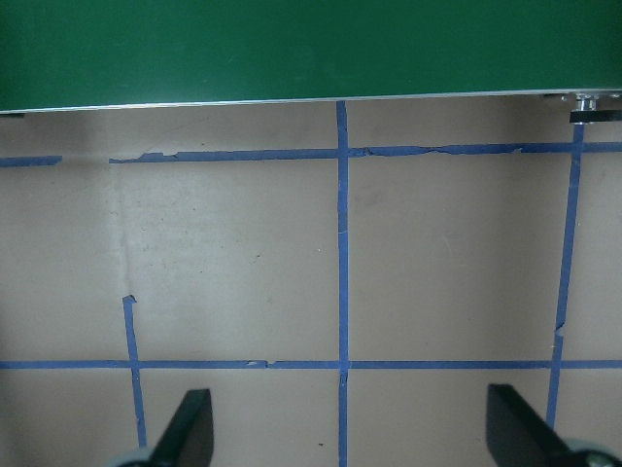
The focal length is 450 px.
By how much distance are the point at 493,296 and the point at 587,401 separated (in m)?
0.17

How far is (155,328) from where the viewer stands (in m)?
0.52

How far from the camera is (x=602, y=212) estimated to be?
0.47 metres

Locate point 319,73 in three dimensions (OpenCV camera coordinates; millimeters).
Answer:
(4, -134, 379)

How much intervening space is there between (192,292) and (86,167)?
0.18m

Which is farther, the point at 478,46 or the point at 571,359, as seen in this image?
the point at 571,359

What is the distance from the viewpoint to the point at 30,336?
526mm

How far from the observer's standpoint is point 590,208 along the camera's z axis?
1.536 ft

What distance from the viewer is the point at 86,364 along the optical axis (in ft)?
1.74

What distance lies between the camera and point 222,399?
1.745 ft

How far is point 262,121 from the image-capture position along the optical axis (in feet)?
1.52

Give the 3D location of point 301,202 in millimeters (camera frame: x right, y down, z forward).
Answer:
(-14, -32, 480)

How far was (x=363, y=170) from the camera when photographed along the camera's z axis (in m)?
0.47

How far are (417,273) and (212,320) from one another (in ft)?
0.78

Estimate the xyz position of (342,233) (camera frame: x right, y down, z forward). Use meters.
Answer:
(0.030, 0.001, 0.485)

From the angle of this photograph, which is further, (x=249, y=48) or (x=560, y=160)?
(x=560, y=160)

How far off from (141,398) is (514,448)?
1.666 feet

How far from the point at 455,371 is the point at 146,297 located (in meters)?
0.36

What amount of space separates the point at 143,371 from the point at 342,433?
24.7 cm

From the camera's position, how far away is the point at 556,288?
0.49m
